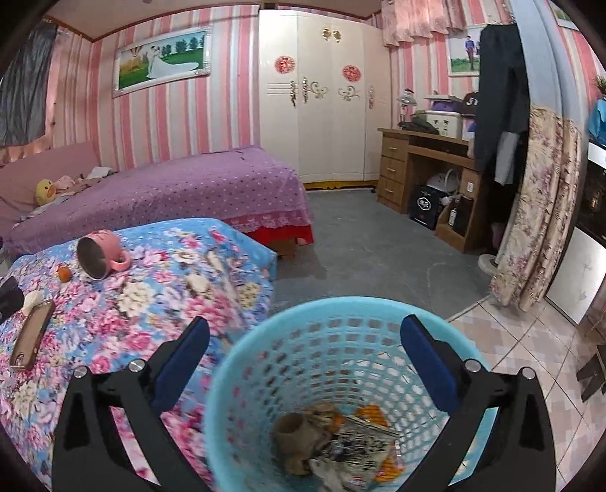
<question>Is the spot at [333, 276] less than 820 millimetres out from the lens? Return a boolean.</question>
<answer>False</answer>
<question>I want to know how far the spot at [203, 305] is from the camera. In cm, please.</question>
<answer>Estimated at 25.1 centimetres.</answer>
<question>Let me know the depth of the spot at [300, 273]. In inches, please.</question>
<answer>Roughly 45.8 inches from the viewpoint.</answer>
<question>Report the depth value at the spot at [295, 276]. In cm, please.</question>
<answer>Roughly 114.9 centimetres from the viewpoint.</answer>
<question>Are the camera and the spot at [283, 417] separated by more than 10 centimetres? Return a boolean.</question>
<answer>True</answer>
